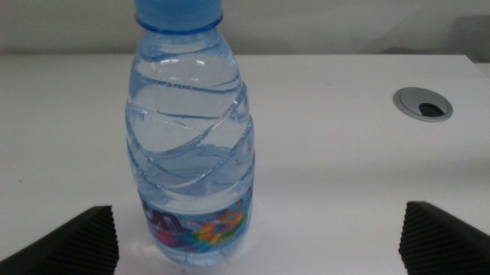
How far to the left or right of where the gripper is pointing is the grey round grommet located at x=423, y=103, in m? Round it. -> 0.18 right
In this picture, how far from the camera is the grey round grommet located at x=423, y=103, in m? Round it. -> 0.36
